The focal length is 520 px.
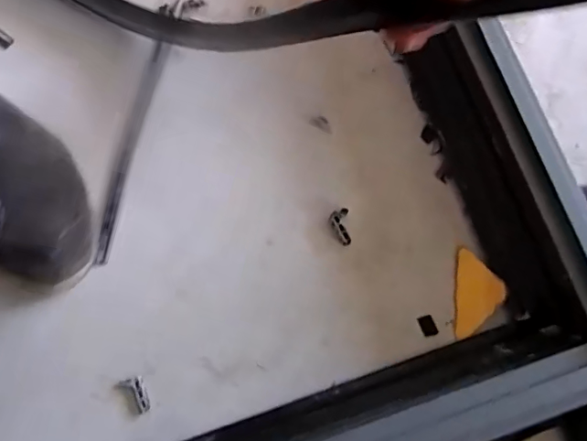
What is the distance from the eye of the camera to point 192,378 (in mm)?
421

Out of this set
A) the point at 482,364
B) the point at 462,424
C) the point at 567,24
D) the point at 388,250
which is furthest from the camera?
the point at 567,24

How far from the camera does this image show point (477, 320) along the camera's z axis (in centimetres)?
42.8

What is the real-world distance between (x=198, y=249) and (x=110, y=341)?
0.337 ft

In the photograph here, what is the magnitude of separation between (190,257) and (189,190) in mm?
57

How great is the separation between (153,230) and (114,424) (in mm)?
156

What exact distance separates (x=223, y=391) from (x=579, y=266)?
0.930 ft

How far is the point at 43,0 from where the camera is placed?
19.37 inches

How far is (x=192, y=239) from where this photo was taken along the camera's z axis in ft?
1.449

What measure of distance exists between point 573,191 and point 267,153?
24.2 cm

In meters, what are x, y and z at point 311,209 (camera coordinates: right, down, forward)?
(0.015, -0.009, 0.447)

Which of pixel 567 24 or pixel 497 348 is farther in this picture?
pixel 567 24

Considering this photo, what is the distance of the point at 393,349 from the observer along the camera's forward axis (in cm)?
42.6

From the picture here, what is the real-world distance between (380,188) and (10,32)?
0.370 m

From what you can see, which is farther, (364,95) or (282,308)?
(364,95)

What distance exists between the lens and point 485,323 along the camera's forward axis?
1.418ft

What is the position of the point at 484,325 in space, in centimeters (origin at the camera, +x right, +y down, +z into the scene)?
(15.7, 8.6, 43.0)

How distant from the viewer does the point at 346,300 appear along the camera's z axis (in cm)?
43.3

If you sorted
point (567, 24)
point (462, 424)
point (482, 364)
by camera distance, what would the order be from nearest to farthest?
point (462, 424) < point (482, 364) < point (567, 24)

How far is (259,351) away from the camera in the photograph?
423 mm

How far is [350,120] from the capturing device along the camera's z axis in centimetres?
46.8

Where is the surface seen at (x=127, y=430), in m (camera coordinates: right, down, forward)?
(-0.129, 0.163, 0.407)

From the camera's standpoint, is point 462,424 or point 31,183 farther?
point 31,183
